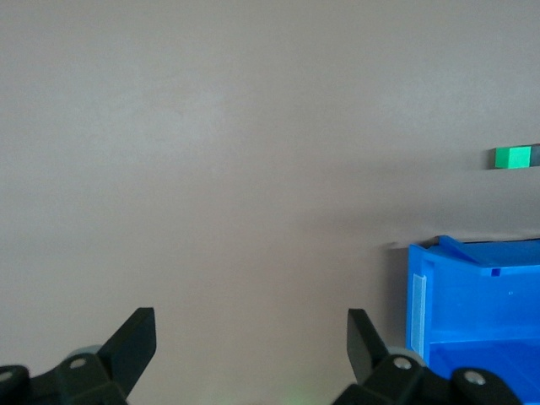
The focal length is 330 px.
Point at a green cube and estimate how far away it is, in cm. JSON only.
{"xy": [516, 156], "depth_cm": 54.5}
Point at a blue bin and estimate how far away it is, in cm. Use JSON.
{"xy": [473, 297], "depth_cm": 62.1}
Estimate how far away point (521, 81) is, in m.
0.547
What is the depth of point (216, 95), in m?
0.562
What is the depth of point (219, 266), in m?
0.621
